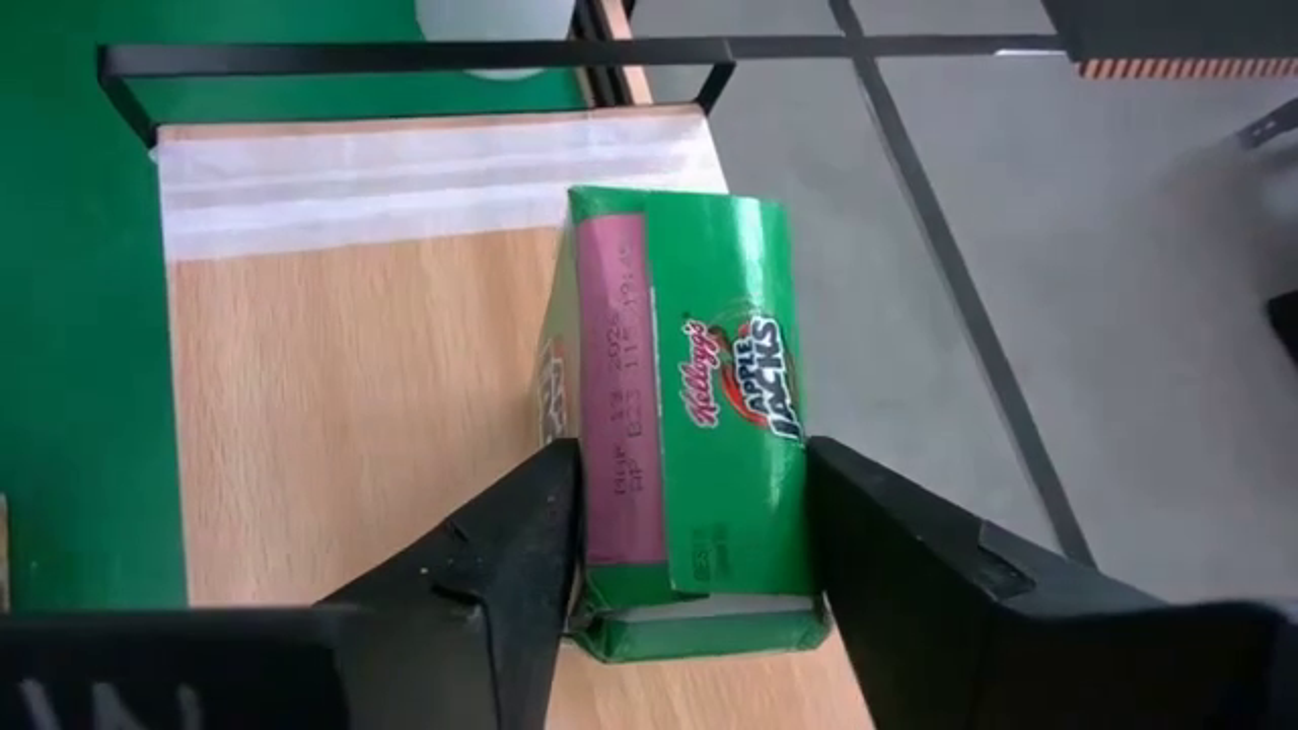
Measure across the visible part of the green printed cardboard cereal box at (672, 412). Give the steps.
Real size: about 6.8 cm
Edges: (651, 193), (696, 653)
Size in the image = sqrt((696 - 651)^2 + (653 - 193)^2) = 462 px
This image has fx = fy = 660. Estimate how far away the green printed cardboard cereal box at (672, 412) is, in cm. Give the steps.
Distance = focal length * real size / size in the image = 660 * 6.8 / 462 = 9.7 cm
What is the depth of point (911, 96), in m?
1.762
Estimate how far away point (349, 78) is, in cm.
40.1
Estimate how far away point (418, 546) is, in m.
0.070
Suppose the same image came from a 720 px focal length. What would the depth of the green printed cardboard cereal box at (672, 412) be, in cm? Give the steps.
Distance = focal length * real size / size in the image = 720 * 6.8 / 462 = 10.6 cm
